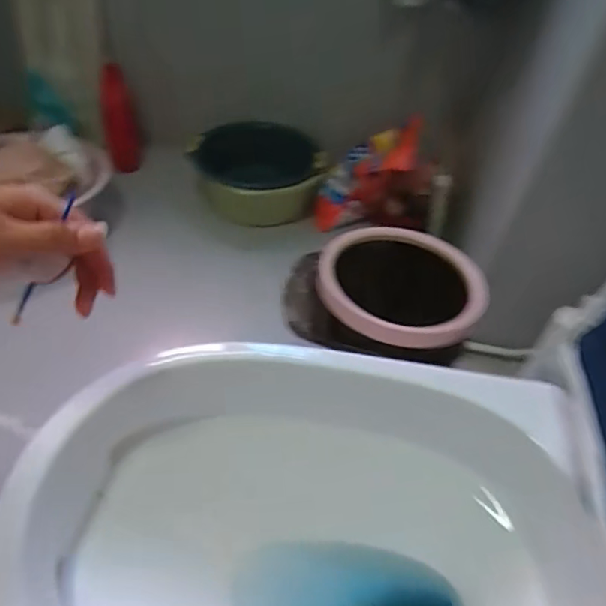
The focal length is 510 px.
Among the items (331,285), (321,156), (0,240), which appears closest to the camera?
(0,240)

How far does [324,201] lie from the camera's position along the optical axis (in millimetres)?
1371

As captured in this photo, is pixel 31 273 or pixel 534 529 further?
pixel 534 529

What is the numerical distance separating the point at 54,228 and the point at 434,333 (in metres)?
0.557

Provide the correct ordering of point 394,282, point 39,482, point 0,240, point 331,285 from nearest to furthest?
1. point 0,240
2. point 39,482
3. point 331,285
4. point 394,282

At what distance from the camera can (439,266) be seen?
0.903 m

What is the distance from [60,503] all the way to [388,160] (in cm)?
103.9

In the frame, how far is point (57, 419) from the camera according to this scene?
1.404 feet

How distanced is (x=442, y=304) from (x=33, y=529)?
0.743 m

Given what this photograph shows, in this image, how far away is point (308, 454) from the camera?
534 mm

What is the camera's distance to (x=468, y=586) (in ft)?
1.615

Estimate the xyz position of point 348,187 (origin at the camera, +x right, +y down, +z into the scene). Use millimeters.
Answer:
(117, -303, 1336)

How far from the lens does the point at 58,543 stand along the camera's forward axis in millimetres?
440

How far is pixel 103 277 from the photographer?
1.147ft

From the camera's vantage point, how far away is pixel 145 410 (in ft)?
1.558

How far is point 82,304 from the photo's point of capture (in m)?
0.358

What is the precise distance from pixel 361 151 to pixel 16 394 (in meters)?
1.213

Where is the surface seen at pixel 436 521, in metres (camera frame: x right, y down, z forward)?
(0.135, 0.222, 0.519)

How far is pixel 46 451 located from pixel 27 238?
210mm

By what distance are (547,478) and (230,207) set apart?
3.611 feet

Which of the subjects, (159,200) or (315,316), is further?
(159,200)

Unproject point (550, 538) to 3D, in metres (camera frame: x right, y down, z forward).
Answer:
(0.215, 0.206, 0.451)

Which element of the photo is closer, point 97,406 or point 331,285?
point 97,406
